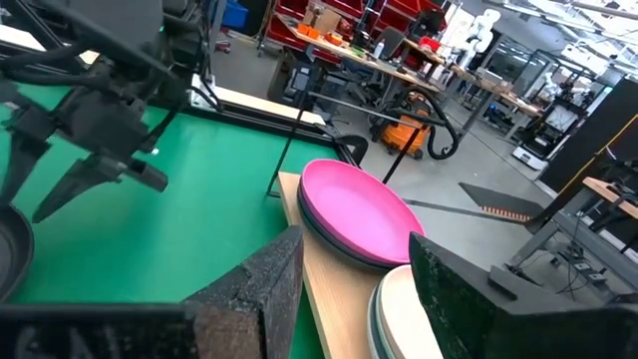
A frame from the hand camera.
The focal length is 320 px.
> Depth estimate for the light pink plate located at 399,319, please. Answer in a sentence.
It's about 0.29 m away.
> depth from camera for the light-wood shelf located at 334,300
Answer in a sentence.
Its depth is about 0.34 m.
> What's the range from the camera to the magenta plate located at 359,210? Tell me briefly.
0.45 m.
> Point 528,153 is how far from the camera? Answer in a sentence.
The camera is 4.88 m from point 528,153.
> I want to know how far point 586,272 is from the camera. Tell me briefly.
Roughly 2.18 m.
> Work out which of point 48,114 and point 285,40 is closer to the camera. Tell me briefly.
Looks like point 48,114.
